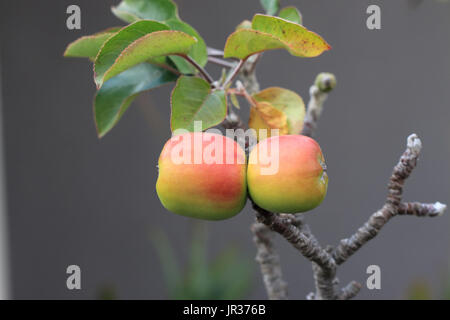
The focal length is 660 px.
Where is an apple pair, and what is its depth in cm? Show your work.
Position in the image: (230, 176)
Opposite edges: (158, 176), (326, 174)
Apparent span = √((326 − 158)² + (176 − 174)²) = 168 px
Actual span ≈ 12.2 cm
Distance = focal length × actual span ÷ apparent span = 660 × 12.2 ÷ 168 = 47.9 cm
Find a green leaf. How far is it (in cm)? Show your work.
Position in the image: (274, 39)
Opposite edges: (228, 39), (329, 45)
Apparent span = √((329 − 228)² + (45 − 39)²) = 101 px
Actual span ≈ 7.8 cm
Distance = focal length × actual span ÷ apparent span = 660 × 7.8 ÷ 101 = 51.0 cm
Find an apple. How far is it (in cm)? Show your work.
Position in the image: (202, 176)
Opposite edges: (159, 157), (246, 196)
Apparent span = √((246 − 159)² + (196 − 157)²) = 95 px
Actual span ≈ 7.0 cm
Distance = focal length × actual span ÷ apparent span = 660 × 7.0 ÷ 95 = 48.6 cm
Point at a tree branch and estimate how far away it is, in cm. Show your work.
Position in the image: (390, 204)
Opposite edges: (339, 264), (421, 142)
Apparent span = √((421 − 339)² + (264 − 142)²) = 147 px
Actual span ≈ 12.8 cm
Distance = focal length × actual span ÷ apparent span = 660 × 12.8 ÷ 147 = 57.5 cm
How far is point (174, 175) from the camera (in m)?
0.478
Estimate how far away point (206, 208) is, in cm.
48.3
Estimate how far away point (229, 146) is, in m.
0.489
